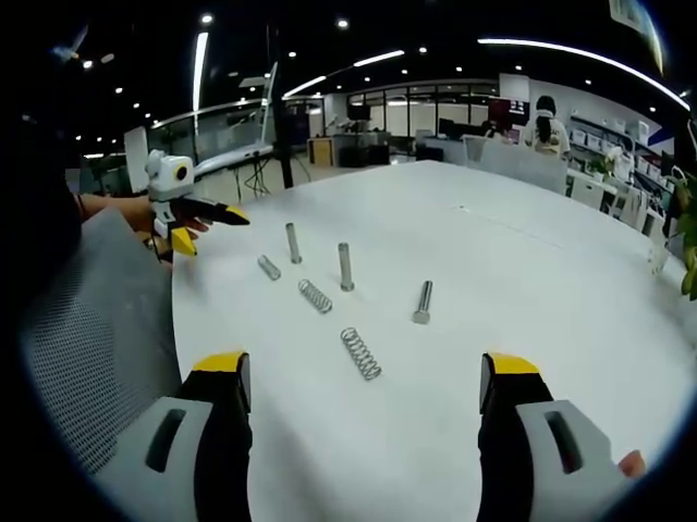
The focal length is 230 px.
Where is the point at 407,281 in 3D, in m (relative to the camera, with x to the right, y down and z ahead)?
(0.062, 0.028, 0.281)

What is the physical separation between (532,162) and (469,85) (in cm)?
450.3

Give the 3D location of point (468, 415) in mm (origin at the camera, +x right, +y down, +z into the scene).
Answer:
(84, 120, 130)

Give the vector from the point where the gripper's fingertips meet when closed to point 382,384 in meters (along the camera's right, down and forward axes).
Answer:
(0.016, 0.040, 0.041)

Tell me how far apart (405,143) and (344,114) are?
176.4cm

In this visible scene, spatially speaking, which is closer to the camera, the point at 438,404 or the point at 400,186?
the point at 438,404

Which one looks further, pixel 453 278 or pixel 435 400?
pixel 453 278

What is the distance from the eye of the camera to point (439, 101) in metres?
4.222

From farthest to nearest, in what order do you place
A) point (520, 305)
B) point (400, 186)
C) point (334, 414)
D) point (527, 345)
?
point (400, 186) > point (520, 305) > point (527, 345) > point (334, 414)

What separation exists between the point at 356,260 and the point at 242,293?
16.4 centimetres

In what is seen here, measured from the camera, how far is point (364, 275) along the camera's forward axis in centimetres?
29.6

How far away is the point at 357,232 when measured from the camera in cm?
40.7

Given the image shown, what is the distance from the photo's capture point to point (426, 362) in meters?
0.179

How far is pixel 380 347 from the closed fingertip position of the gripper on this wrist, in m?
0.078

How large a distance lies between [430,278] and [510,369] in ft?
0.727

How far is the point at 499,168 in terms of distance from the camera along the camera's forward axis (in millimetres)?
981

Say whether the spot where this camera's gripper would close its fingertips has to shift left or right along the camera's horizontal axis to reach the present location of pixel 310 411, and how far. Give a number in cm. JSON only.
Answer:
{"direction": "left", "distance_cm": 4.0}

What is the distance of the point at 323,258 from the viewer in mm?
339

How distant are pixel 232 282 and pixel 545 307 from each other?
16.48 inches

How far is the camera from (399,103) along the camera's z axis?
4.785 meters

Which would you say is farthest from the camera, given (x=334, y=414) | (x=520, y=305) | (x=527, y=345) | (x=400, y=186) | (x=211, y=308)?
(x=400, y=186)

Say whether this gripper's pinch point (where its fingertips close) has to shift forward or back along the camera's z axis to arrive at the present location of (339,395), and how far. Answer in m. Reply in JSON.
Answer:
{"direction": "forward", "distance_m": 0.034}

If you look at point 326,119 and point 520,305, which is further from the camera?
point 326,119

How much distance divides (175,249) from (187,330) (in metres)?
0.104

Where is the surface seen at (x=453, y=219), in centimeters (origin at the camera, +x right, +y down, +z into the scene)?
(19.8, -8.1, 44.4)

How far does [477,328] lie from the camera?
0.669ft

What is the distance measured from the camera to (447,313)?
22.8 centimetres
